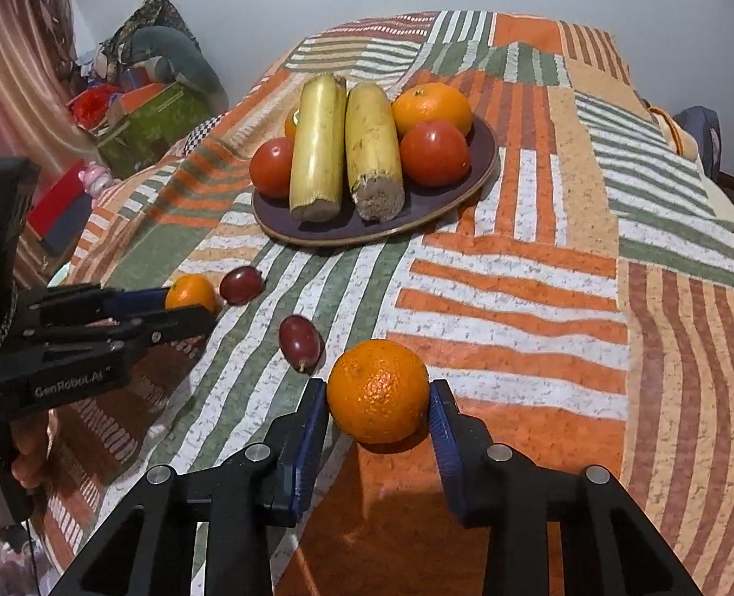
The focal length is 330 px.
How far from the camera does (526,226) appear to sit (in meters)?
0.169

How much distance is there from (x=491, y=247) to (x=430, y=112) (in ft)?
0.376

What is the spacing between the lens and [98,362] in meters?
0.099

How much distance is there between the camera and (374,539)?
0.094 m

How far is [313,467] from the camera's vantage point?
83 millimetres

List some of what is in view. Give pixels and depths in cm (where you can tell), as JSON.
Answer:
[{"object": "green box", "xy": [151, 118], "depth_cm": 106.7}, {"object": "striped curtain", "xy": [0, 91]}]

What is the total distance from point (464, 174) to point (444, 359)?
12.9 centimetres

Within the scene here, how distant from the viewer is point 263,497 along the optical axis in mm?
64

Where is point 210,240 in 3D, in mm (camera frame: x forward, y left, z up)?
(252, 129, 48)

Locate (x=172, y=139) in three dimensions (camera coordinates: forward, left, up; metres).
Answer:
(1.201, 0.880, 0.723)

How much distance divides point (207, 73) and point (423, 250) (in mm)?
1608

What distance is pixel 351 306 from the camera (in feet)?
0.552

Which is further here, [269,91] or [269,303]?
[269,91]

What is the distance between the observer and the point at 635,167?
19.0cm

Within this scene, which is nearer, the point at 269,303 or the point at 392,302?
the point at 392,302

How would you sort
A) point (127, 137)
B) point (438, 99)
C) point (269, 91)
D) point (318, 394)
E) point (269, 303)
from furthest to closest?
point (127, 137)
point (269, 91)
point (438, 99)
point (269, 303)
point (318, 394)

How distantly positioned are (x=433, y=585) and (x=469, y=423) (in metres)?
0.060

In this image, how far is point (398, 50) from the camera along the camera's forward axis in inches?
15.62
